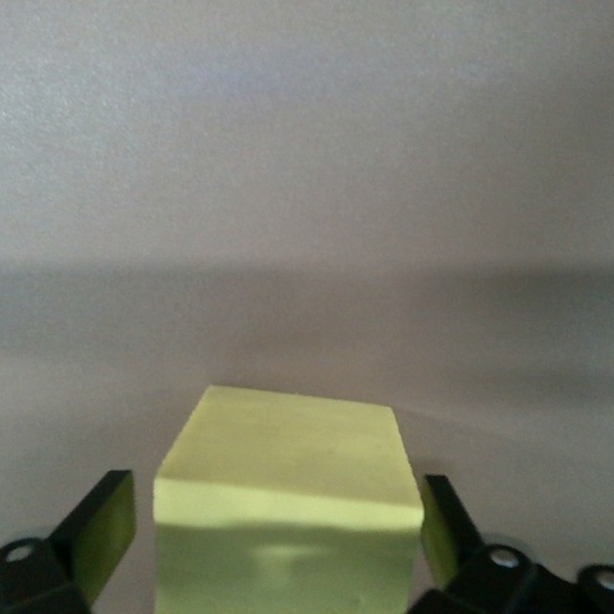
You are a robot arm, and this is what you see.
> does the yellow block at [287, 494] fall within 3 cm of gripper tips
No.
